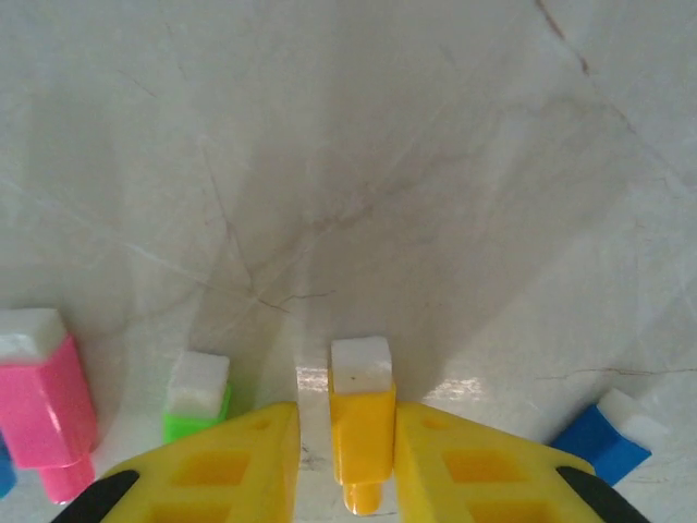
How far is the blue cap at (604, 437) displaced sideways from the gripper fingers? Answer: 5.8 cm to the right, roughly.
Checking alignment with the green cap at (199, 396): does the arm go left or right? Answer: Pretty sure it's left.
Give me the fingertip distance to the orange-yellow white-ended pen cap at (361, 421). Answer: 1.0 cm in a straight line.
